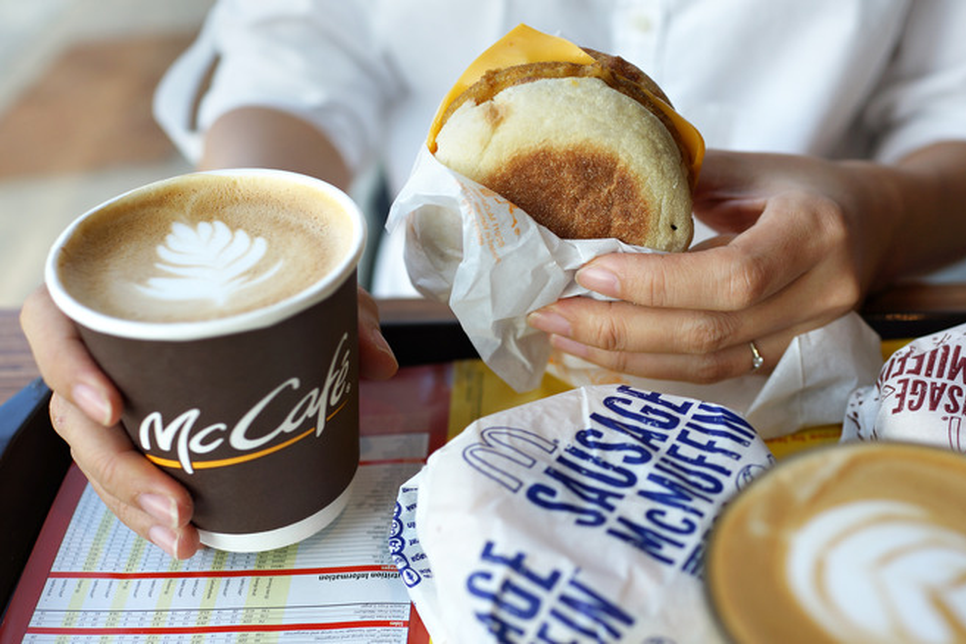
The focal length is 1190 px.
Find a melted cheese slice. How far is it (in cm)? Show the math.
Pixel: (550, 52)
Endpoints: (474, 61), (700, 134)
Size in the image = sqrt((700 - 474)**2 + (134 - 61)**2) = 237 px
True size ~ 8.2 cm
Distance = focal length * true size / size in the image = 1190 * 8.2 / 237 = 41.2 cm
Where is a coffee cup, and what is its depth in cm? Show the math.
Pixel: (228, 340)
Endpoints: (172, 178), (299, 540)
Size in the image = sqrt((299 - 172)**2 + (540 - 178)**2) = 384 px
True size ~ 11.3 cm
Distance = focal length * true size / size in the image = 1190 * 11.3 / 384 = 35.0 cm
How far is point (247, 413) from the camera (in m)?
0.344
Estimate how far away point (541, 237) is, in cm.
38.7
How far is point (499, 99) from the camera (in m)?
0.388
